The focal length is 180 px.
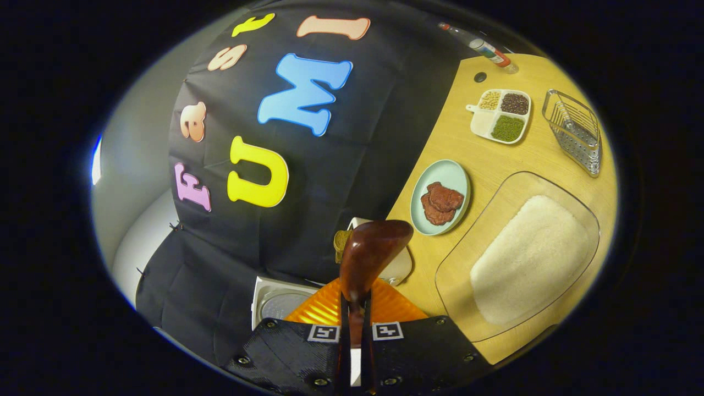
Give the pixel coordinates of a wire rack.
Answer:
(575, 132)

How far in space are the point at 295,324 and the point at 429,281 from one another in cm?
39.2

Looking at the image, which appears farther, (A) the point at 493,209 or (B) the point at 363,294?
(A) the point at 493,209

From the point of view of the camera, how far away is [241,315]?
880 mm

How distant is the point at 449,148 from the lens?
425 millimetres

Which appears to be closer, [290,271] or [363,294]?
[363,294]

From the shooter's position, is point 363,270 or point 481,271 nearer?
point 363,270

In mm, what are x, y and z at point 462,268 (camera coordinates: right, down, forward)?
(218, 152, 279)

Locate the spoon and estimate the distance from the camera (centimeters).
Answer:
[368,258], 8.1 centimeters

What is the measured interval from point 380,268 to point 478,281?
0.278 m

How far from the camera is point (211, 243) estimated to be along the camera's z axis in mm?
809

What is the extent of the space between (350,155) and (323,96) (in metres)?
0.268

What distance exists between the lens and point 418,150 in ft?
1.957

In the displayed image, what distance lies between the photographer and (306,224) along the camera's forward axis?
77.0cm

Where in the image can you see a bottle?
(487, 49)

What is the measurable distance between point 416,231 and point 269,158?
610 mm

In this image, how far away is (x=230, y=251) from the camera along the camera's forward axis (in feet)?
2.721

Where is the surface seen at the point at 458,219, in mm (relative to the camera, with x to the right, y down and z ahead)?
(222, 43, 322)

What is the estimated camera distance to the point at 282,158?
626 mm

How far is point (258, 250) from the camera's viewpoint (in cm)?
82.6

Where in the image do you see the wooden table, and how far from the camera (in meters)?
[484, 165], 0.294 meters
